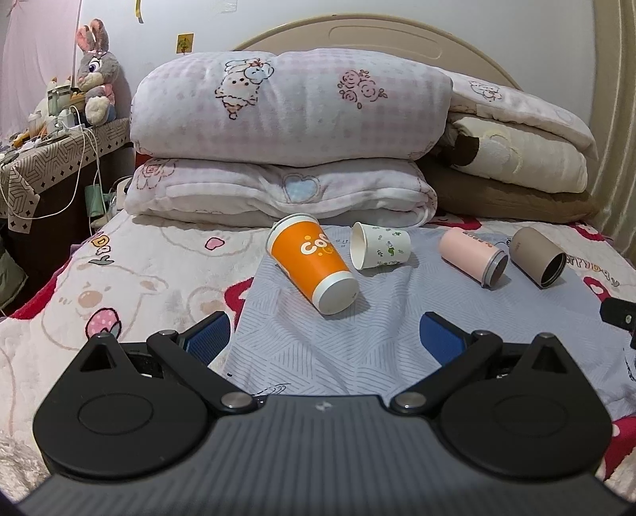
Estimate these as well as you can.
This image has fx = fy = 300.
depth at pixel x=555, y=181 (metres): 0.60
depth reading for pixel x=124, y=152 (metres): 1.06
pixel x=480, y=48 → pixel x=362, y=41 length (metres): 0.47
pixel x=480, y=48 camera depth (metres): 0.82
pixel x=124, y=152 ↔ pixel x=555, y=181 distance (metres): 1.61
